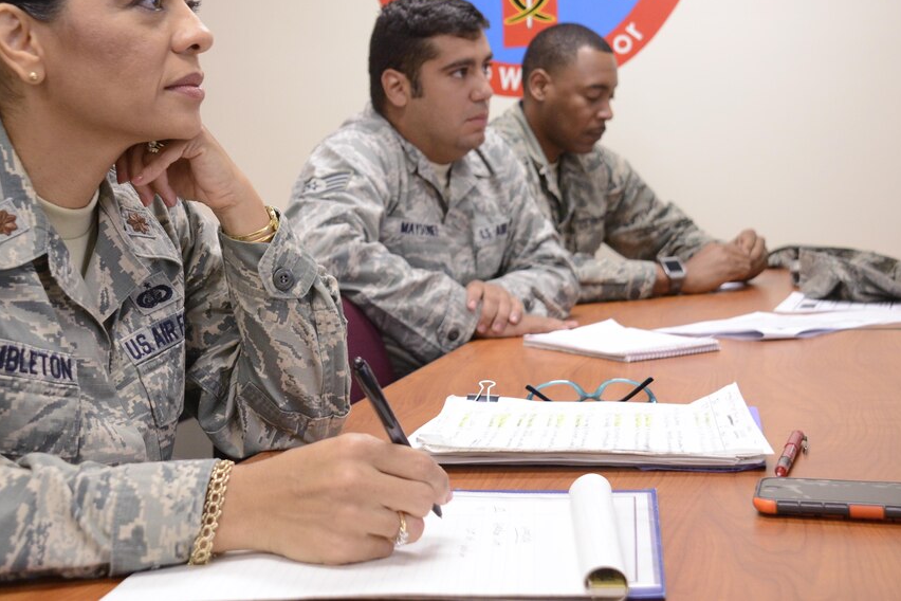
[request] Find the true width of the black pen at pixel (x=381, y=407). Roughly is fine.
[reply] 9mm
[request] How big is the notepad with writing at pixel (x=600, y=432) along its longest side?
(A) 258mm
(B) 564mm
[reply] (A) 258mm
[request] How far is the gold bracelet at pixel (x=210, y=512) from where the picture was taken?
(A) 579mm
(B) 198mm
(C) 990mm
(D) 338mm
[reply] (C) 990mm
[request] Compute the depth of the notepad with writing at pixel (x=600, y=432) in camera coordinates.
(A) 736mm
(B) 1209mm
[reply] (B) 1209mm
